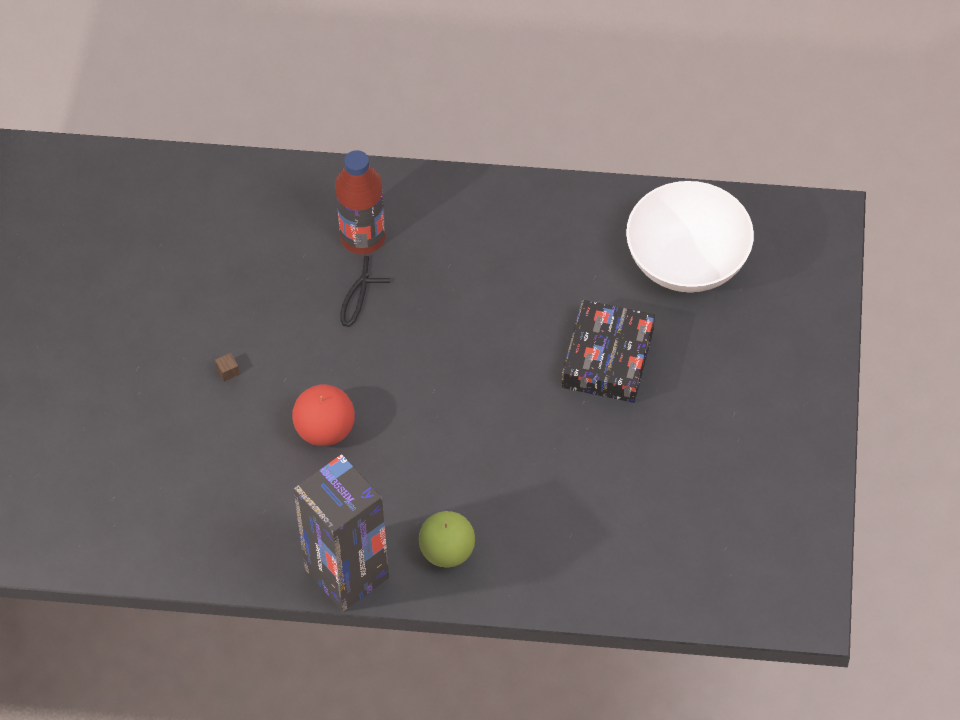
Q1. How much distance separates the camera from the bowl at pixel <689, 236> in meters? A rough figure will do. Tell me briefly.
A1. Measured from the camera, the bowl at pixel <689, 236> is 3.7 metres away.

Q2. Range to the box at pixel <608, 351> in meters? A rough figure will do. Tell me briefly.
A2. Relative to the camera, the box at pixel <608, 351> sits at a depth of 3.6 metres.

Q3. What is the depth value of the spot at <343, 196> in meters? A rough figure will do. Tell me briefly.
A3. The z-distance from the camera to the spot at <343, 196> is 3.6 metres.

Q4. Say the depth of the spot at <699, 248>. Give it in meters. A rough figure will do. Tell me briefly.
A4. Along the camera's viewing axis, the spot at <699, 248> is 3.7 metres out.

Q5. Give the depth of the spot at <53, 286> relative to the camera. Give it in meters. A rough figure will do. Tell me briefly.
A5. The depth of the spot at <53, 286> is 3.7 metres.

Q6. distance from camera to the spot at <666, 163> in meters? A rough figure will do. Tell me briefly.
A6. The spot at <666, 163> appears at a camera distance of 4.7 metres.

